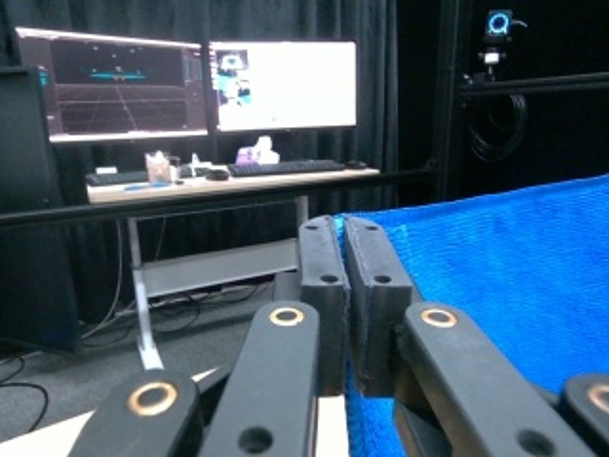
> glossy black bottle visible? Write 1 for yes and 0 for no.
0
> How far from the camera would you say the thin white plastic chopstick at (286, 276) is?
I don't see the thin white plastic chopstick anywhere in the frame.
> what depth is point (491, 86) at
1.33 m
